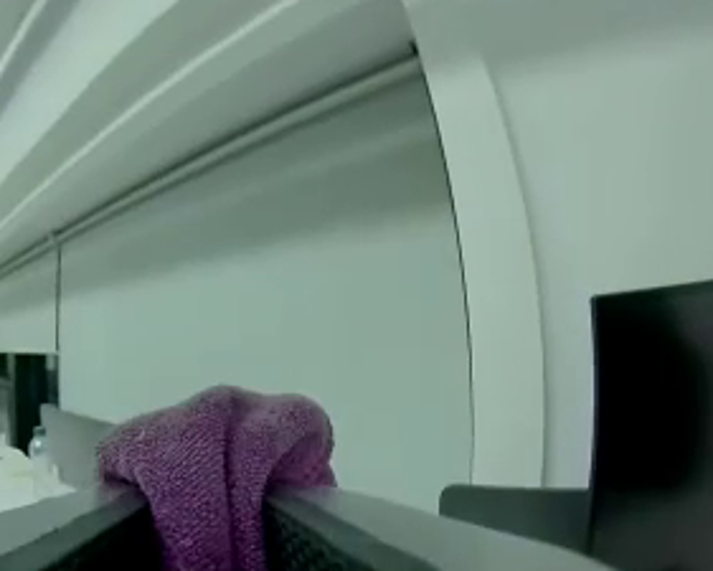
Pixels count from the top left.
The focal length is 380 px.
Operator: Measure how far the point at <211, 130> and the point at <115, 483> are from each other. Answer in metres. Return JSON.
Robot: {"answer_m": 1.071}
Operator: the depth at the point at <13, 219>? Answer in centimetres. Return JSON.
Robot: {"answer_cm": 137.3}
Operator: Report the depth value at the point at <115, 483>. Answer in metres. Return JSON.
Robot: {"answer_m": 0.081}
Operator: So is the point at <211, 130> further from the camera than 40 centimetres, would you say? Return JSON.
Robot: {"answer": true}
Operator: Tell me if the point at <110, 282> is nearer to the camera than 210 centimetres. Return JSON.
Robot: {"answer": true}
